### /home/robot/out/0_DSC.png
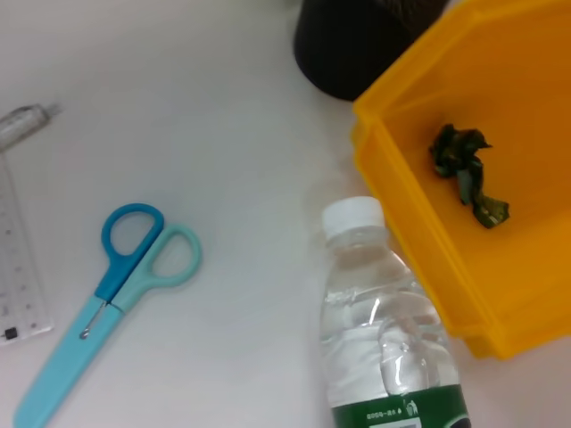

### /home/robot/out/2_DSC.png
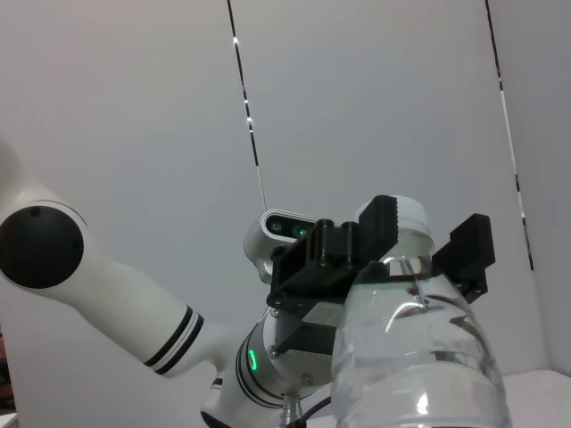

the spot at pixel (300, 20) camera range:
82.6 centimeters
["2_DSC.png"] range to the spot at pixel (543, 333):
87.3 centimeters
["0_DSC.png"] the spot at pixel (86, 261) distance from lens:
28.1 centimeters
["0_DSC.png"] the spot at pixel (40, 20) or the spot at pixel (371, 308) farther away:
the spot at pixel (40, 20)
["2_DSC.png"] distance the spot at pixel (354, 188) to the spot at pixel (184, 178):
25.9 centimeters
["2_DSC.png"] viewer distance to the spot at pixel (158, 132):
79.3 centimeters
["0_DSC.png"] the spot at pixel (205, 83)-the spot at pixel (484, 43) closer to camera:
the spot at pixel (484, 43)
